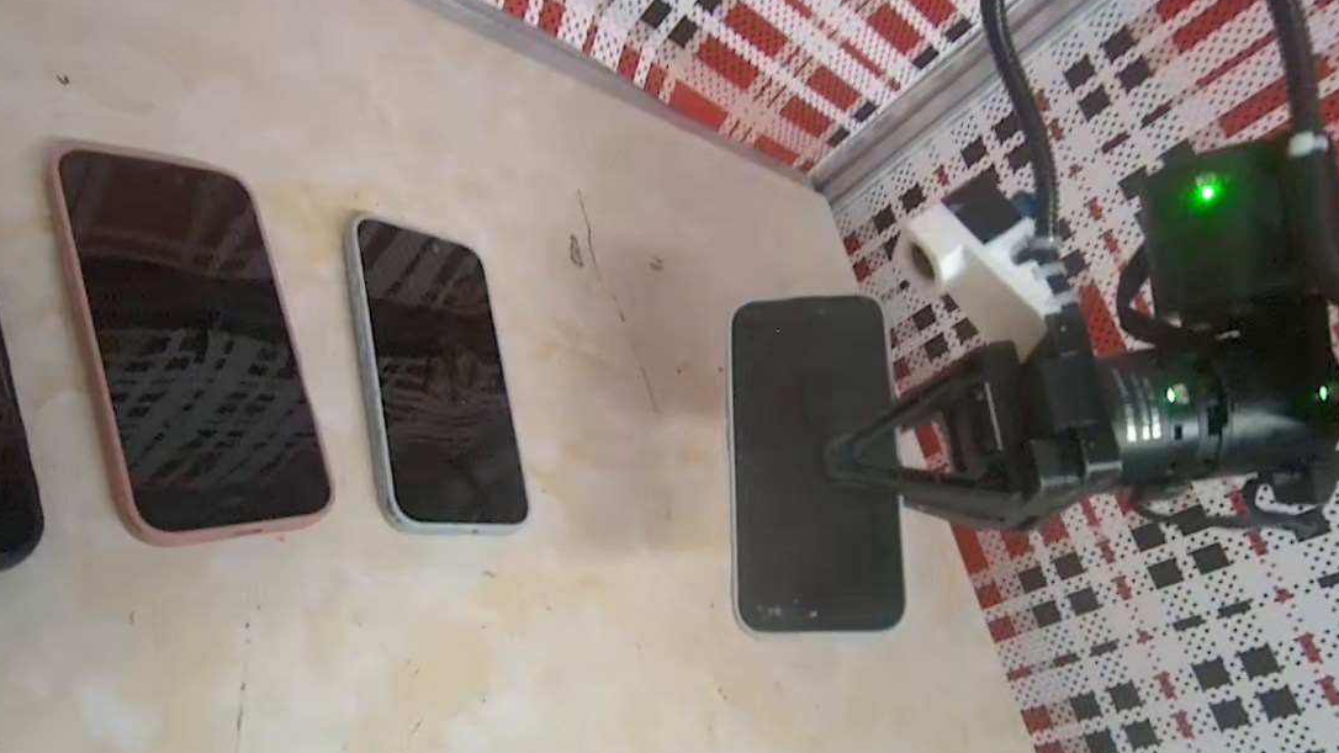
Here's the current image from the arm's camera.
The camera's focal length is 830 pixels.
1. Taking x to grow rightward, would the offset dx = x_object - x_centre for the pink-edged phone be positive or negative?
negative
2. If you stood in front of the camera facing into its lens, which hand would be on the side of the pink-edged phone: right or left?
right
